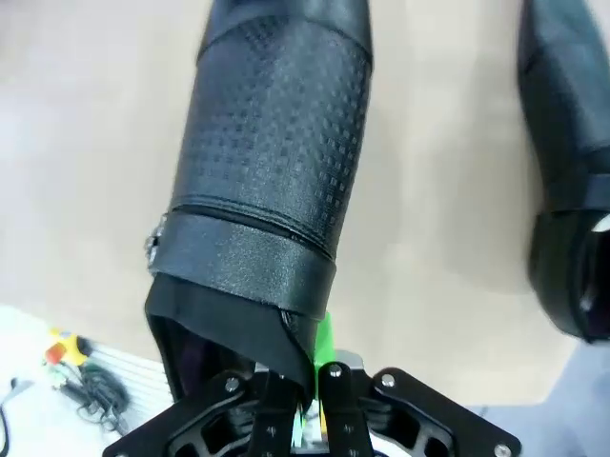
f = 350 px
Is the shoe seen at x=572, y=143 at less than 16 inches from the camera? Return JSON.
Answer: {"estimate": true}
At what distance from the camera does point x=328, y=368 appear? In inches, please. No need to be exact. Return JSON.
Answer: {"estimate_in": 4}
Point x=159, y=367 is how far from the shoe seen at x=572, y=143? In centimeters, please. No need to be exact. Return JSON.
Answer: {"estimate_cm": 71}
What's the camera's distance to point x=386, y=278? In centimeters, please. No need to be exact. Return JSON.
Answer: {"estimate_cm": 29}
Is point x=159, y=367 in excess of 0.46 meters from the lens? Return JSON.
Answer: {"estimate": true}
